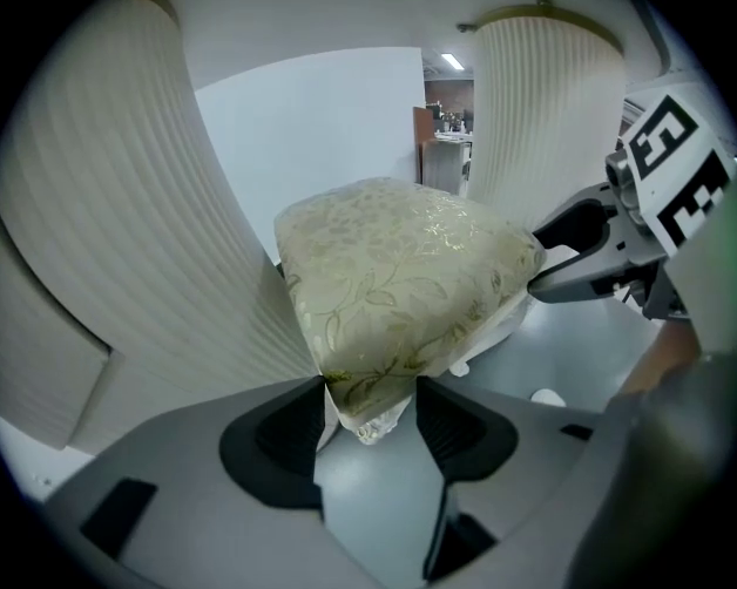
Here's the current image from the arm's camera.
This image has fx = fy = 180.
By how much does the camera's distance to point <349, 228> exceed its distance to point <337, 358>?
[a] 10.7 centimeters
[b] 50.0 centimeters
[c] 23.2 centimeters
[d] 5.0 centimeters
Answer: [d]
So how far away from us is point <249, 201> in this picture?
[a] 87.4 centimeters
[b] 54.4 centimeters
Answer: [b]
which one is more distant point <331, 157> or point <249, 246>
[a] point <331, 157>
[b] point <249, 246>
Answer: [a]
